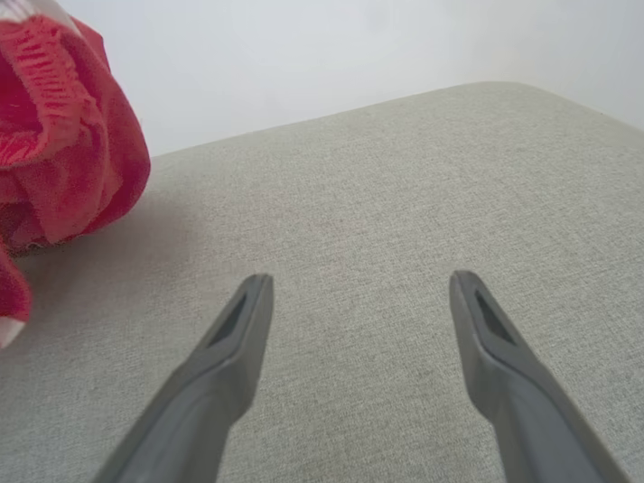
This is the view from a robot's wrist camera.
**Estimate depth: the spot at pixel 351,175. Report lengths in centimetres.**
The spot at pixel 351,175 sits about 35.0 cm away.

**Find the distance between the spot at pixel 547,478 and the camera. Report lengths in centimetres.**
I'd say 5.9 cm.

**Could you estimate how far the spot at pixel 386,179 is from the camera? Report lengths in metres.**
Roughly 0.334 m from the viewpoint.

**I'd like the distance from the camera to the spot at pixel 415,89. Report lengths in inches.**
Looks like 27.0 in.

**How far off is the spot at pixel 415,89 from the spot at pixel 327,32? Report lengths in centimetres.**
About 15.4 cm apart.

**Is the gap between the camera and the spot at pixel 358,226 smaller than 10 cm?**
no

